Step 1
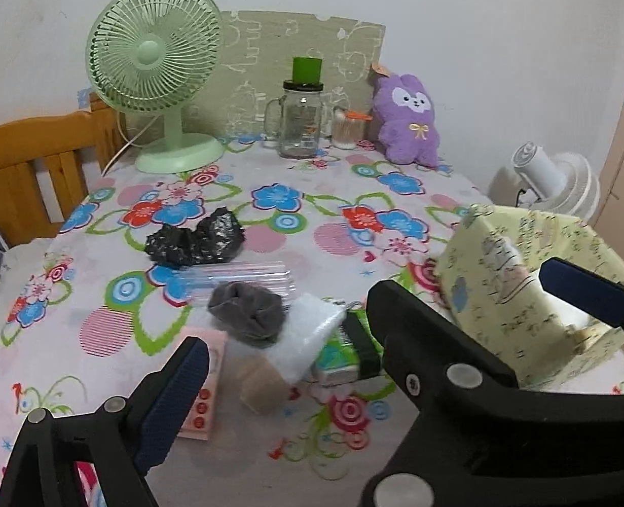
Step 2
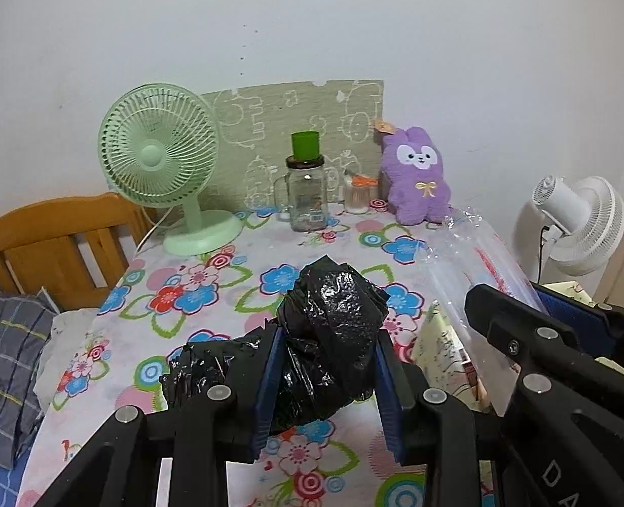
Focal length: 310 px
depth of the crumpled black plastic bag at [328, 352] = 4.2 inches
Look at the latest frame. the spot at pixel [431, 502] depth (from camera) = 1.7 inches
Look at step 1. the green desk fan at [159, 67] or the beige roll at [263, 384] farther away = The green desk fan
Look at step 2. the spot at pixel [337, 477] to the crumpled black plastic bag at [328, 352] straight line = 7.9 inches
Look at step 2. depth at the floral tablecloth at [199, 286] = 19.0 inches
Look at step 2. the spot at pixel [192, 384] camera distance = 4.4 inches
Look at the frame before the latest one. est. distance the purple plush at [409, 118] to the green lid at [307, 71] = 8.9 inches
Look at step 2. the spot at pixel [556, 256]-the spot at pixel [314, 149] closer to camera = The spot at pixel [314, 149]
